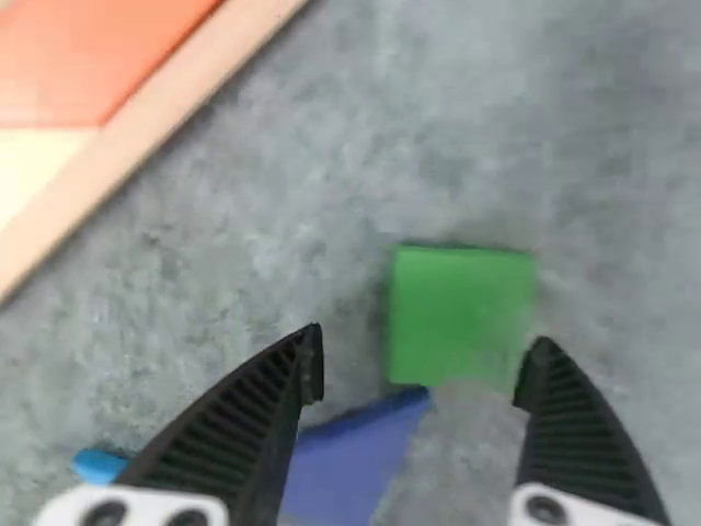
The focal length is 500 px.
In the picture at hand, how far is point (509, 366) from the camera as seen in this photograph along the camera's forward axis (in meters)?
0.139

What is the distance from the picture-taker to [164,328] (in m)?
0.128

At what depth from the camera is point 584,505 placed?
0.071 meters

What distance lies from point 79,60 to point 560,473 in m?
0.117

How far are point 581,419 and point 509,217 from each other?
0.057 meters

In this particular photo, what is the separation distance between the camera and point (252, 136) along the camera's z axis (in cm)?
11.8

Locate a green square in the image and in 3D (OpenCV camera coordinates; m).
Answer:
[460, 312], at (0.030, 0.015, 0.130)

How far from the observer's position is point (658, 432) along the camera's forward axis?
16.0 cm

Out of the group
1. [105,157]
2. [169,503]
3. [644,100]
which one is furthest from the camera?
[644,100]

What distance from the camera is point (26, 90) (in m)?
0.100

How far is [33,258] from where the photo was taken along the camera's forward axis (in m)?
0.111

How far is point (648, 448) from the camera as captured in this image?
16.2 centimetres

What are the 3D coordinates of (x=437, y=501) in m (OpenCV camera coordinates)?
(0.029, 0.077, 0.158)

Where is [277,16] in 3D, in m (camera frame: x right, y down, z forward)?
(-0.014, -0.050, 0.104)

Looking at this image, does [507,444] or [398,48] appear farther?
[507,444]

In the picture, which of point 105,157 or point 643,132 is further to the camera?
point 643,132

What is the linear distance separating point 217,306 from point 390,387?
54 millimetres

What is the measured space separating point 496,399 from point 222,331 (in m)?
0.083
